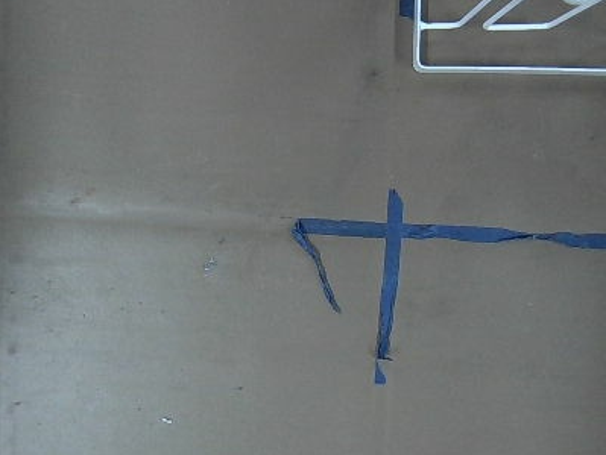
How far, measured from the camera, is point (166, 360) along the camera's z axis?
46.3 cm

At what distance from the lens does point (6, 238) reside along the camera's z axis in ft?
1.498

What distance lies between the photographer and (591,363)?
0.469 metres

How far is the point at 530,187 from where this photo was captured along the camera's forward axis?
462mm

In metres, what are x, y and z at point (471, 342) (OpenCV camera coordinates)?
(0.111, 0.076, 0.467)

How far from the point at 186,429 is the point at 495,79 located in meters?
0.306

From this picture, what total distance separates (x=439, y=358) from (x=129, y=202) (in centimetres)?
22.8

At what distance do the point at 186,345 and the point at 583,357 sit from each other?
264mm

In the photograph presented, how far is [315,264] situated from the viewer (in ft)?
1.516

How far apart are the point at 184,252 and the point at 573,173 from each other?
258 millimetres

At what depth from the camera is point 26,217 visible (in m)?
0.456

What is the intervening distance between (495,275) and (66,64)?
309mm

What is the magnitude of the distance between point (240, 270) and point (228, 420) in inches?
3.99

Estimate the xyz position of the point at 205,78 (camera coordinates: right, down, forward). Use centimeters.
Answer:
(-6.2, -9.5, 45.4)

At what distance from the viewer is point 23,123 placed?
1.487 ft

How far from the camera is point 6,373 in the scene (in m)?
0.461

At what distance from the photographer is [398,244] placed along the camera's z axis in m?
0.462

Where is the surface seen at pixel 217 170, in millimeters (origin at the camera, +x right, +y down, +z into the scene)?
(-55, -37, 458)
